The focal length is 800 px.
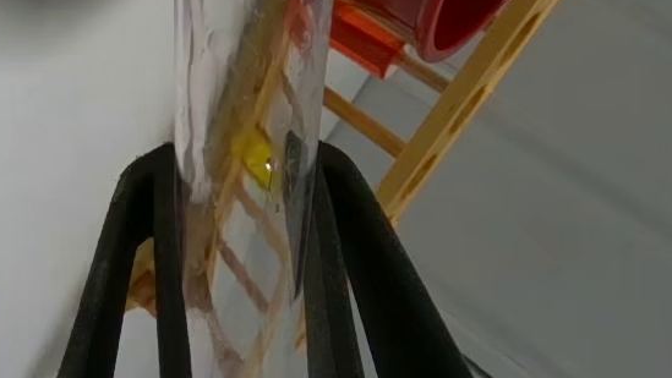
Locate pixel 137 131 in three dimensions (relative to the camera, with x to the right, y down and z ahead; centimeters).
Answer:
(-7.4, -2.2, 29.1)

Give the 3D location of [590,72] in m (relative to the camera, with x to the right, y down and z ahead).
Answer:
(0.141, -0.066, 0.493)

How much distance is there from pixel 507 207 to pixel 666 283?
0.303ft

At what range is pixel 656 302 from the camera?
19.15 inches

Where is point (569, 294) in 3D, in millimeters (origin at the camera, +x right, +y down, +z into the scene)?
(132, 61, 498)

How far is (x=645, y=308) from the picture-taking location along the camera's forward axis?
0.488 meters

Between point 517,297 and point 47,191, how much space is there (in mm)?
326

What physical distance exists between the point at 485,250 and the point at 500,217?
0.072 feet

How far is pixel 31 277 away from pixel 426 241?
0.941 ft

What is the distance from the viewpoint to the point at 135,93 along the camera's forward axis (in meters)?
0.272

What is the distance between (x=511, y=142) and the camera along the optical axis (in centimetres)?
50.5

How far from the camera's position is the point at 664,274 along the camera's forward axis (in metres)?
0.484

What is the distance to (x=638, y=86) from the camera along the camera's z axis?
48.6 centimetres

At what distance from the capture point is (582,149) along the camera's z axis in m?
0.495

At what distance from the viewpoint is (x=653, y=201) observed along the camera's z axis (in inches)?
19.09

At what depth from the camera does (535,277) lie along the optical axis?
0.504m
